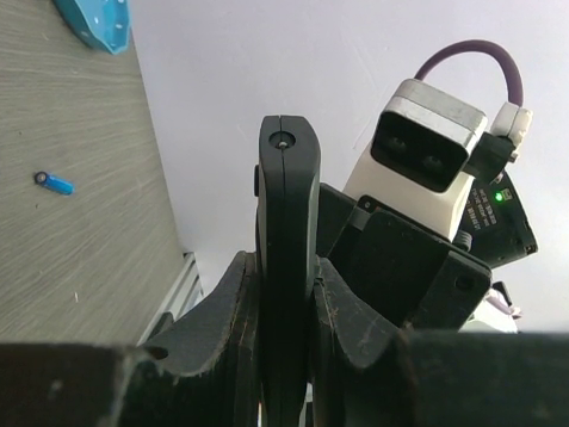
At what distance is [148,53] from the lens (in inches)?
28.20

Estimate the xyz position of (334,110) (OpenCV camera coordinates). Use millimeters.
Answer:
(81, -166, 751)

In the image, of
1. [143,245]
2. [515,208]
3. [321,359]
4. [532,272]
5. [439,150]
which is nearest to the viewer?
[321,359]

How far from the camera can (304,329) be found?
0.360ft

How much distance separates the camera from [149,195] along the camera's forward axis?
25.48 inches

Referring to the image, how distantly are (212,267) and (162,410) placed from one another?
77.4cm

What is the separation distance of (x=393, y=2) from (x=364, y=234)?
2.021ft

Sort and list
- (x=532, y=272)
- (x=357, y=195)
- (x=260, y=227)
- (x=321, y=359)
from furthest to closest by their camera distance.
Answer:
(x=532, y=272) → (x=357, y=195) → (x=260, y=227) → (x=321, y=359)

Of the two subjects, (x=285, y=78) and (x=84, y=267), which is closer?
(x=84, y=267)

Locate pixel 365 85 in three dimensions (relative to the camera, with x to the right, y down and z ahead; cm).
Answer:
(13.0, -20.6, 74.4)

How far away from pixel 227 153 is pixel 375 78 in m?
0.266

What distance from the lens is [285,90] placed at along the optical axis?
74.0cm

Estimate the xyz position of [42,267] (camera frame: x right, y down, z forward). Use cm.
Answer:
(-18.3, 4.1, 35.7)

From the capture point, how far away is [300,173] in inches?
3.76

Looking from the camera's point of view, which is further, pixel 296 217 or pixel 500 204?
pixel 500 204

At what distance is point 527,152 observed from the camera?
30.52 inches

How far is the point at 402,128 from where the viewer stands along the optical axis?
20.0cm

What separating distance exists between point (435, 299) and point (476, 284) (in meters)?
0.018

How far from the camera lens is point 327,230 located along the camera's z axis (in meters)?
0.214

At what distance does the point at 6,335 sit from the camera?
0.303 metres

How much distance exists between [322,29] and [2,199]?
1.799 ft

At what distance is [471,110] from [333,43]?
0.576m

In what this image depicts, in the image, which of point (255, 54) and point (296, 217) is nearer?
point (296, 217)
